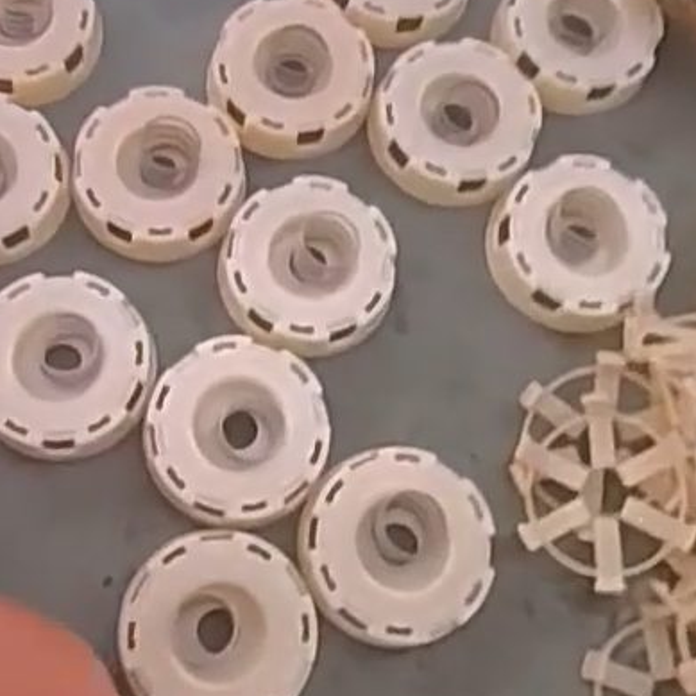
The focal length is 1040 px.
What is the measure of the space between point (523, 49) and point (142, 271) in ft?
0.588

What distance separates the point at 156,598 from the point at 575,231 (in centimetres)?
20.9

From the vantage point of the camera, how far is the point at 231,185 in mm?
394

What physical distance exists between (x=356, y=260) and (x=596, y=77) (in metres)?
0.128

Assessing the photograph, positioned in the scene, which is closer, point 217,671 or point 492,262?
point 217,671

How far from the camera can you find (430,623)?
1.193 ft

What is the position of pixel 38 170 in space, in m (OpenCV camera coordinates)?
(-0.118, -0.067, 0.383)

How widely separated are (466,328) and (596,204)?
2.74 inches

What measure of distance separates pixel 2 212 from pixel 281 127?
4.42 inches

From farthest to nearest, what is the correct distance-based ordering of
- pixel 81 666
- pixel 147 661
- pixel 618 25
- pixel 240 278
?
1. pixel 618 25
2. pixel 240 278
3. pixel 147 661
4. pixel 81 666

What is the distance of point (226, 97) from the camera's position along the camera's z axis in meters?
0.403

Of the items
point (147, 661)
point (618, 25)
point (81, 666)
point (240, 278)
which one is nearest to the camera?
point (81, 666)

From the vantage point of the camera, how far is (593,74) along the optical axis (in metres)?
0.424

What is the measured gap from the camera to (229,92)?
40.3cm

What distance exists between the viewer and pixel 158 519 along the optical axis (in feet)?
1.235

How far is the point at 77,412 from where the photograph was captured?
36.4 cm

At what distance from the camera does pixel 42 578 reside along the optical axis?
36.6cm

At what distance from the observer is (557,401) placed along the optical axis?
39.7 centimetres

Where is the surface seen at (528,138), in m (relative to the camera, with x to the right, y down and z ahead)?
(0.071, -0.083, 0.414)

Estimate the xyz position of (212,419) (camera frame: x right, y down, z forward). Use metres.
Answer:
(-0.049, 0.026, 0.378)

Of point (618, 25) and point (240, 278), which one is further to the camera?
point (618, 25)

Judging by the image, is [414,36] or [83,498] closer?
[83,498]

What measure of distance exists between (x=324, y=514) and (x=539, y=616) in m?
0.087
